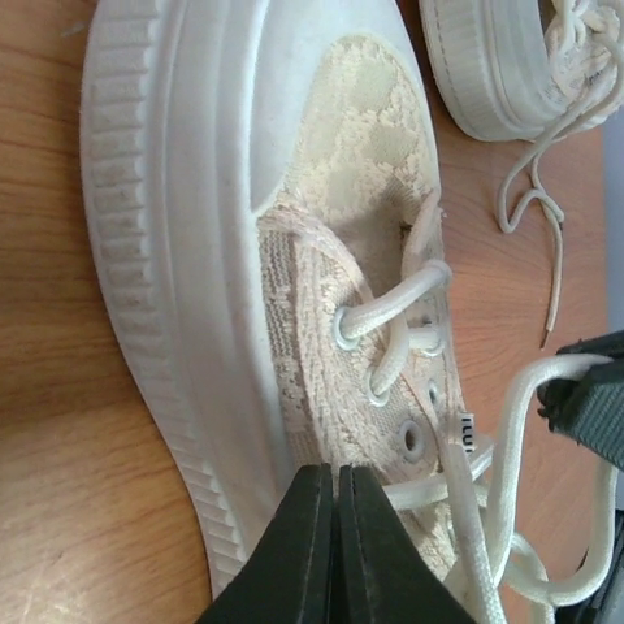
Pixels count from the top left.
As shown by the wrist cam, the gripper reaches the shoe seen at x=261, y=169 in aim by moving up.
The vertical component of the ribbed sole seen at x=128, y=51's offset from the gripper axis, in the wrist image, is 0.076m up.
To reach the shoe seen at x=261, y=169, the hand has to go left.
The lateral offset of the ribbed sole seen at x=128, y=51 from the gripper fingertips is 0.039m to the left.
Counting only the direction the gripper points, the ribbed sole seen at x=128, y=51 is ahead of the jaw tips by 0.034m.
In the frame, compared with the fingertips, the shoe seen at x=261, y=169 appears higher.
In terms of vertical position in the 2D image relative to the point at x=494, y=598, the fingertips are further up.
